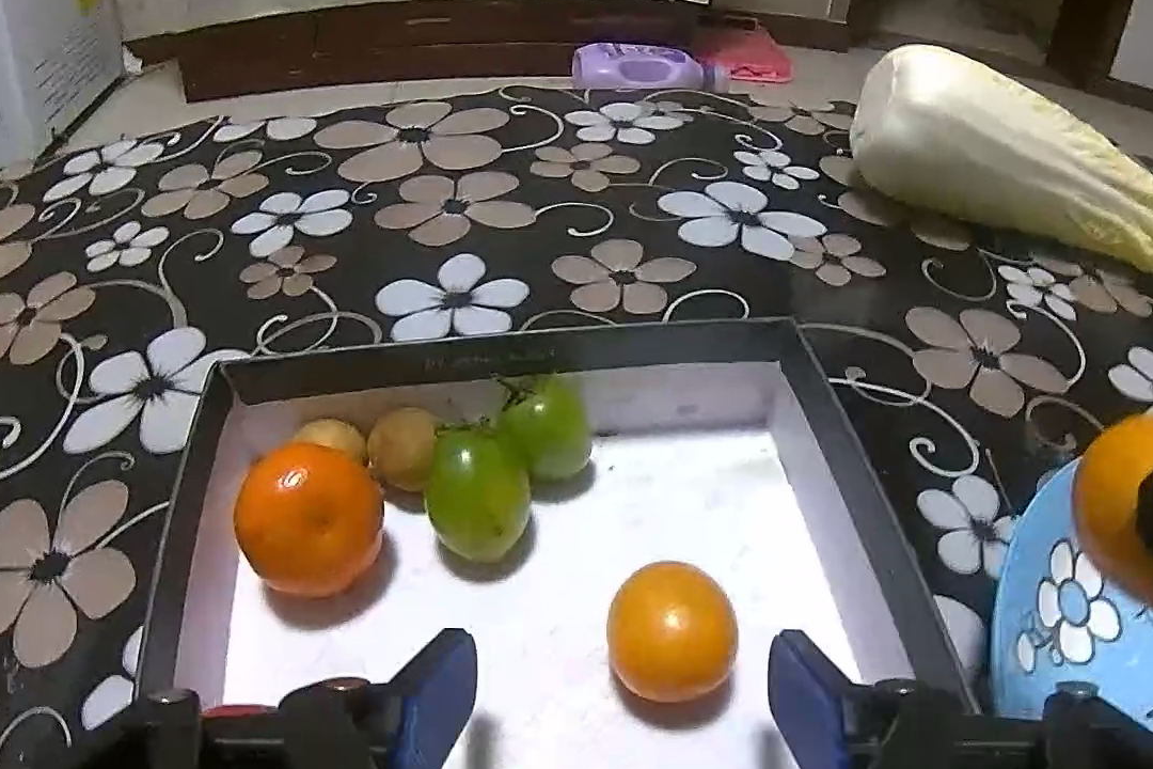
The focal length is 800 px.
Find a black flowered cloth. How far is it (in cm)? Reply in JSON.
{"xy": [519, 218], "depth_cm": 34.3}
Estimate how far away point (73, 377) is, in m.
0.26
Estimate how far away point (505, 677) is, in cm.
19.3
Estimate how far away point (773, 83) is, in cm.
167.5
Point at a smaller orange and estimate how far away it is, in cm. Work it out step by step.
Position in the image: (672, 633)
Endpoints: (672, 561), (672, 705)
Apparent size = 705 − 561 = 144 px
Actual size ≈ 3.2 cm
Distance from the camera = focal length × actual size / apparent size = 800 × 3.2 / 144 = 17.8 cm
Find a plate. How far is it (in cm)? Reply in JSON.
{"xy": [1044, 579], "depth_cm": 20.7}
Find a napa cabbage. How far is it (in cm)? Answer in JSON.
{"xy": [1011, 157], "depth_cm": 33.3}
